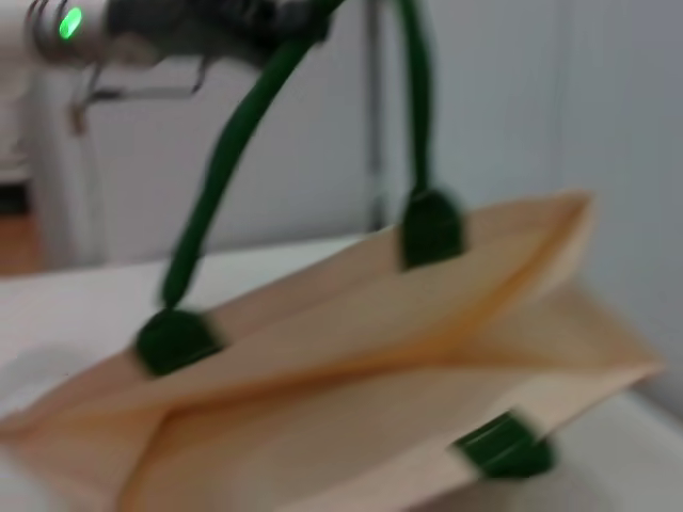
Q1. Find out if pixel (294, 169) is farther than 170 centimetres from the camera
True or false?
A1. False.

Q2. farther from camera: pixel (569, 83) than pixel (76, 416)? True or false?
A2. True.

Q3. Am I right that pixel (540, 157) is closer to the camera than pixel (63, 129), or not? True or false?
A3. True.

Q4. How far into the scene is pixel (112, 158), counting from the camera (cm)? No need to be exact.
A4. About 79 centimetres.

Q5. Say how far pixel (623, 400) is from pixel (112, 158). Report lengths in cm. No need to be exact.
A5. approx 62 centimetres

Q6. What's the range from the camera to pixel (623, 400) (cm)? No need to be exact.
A6. Depth: 51 centimetres.

Q7. Any idea how far pixel (76, 416) is from pixel (540, 157) (cm)? No need to be exact.
A7. Estimated: 47 centimetres.

